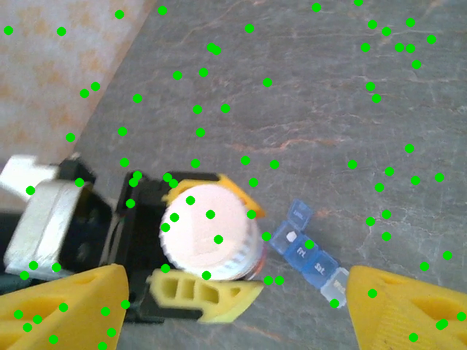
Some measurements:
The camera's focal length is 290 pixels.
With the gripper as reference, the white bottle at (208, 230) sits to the left.
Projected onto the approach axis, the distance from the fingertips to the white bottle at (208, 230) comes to 3.4 cm.
